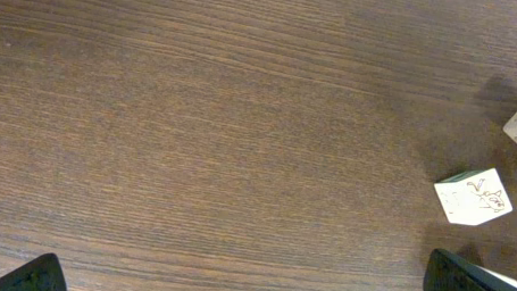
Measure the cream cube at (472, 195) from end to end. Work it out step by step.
True size ~ 3.5 cm
Edges: (463, 172), (483, 223)
Apparent size = sqrt((483 - 463)**2 + (223 - 172)**2) = 55 px
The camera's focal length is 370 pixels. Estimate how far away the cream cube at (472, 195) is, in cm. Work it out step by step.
Distance = focal length * true size / apparent size = 370 * 3.5 / 55 = 23.5 cm
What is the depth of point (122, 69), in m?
0.278
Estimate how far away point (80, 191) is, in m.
0.262
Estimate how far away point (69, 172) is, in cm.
26.4
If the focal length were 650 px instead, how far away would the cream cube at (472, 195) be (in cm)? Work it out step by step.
Distance = focal length * true size / apparent size = 650 * 3.5 / 55 = 41.4 cm
